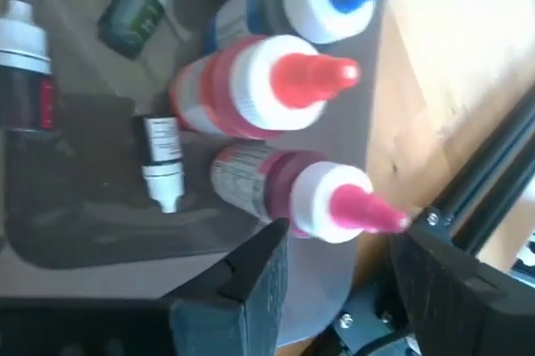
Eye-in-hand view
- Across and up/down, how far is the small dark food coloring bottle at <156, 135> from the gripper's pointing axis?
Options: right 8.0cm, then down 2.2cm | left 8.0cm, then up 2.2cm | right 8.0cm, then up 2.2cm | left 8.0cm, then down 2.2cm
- left 8.0cm, then up 2.2cm
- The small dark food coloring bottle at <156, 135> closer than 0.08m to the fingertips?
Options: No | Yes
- No
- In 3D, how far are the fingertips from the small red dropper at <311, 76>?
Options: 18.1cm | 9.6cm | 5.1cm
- 5.1cm
